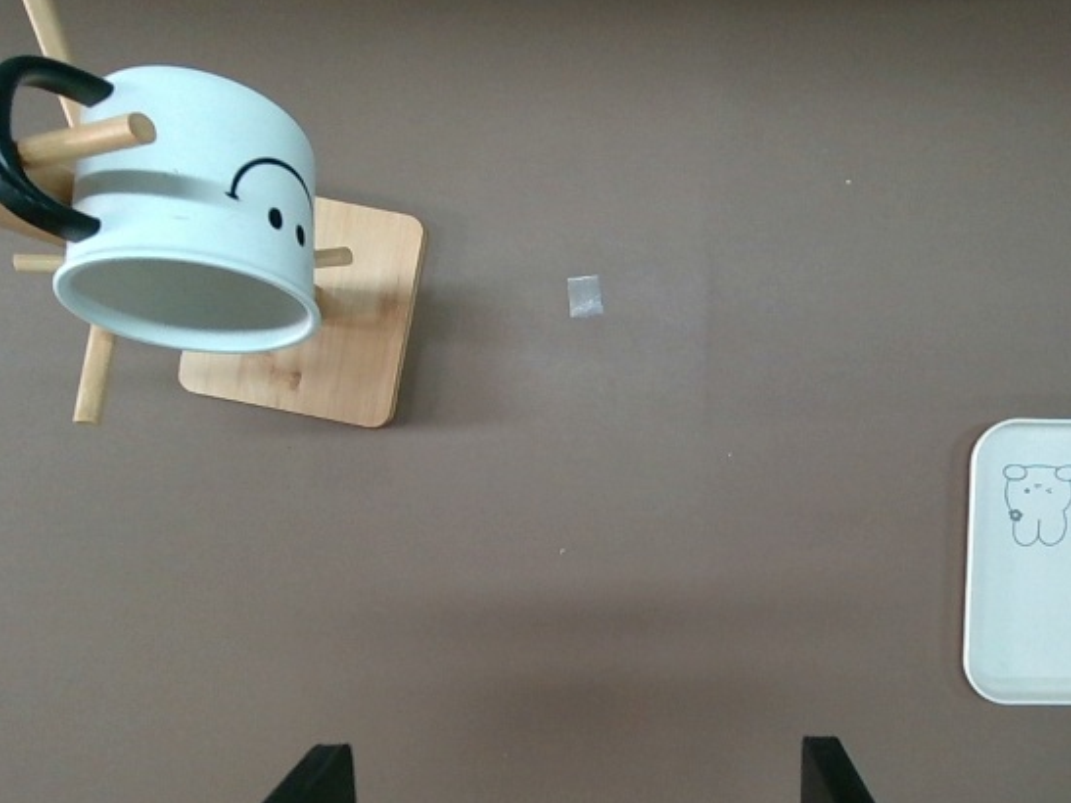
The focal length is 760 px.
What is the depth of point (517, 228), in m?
0.569
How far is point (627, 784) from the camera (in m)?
0.589
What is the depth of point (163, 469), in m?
0.575
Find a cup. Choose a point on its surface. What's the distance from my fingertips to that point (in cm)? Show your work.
Where the fingertips would meet: at (583, 757), depth ≈ 16.4 cm
Cup: at (186, 228), depth ≈ 28.0 cm
Forward = object depth - fingertip depth = 28.0 - 16.4 = 11.6 cm
Right of the fingertips ≈ -15.5 cm
Down from the fingertips ≈ -15.3 cm
Straight-line distance = sqrt(forward^2 + right^2 + down^2) = sqrt(11.6^2 + (-15.5)^2 + (-15.3)^2) = 24.7 cm
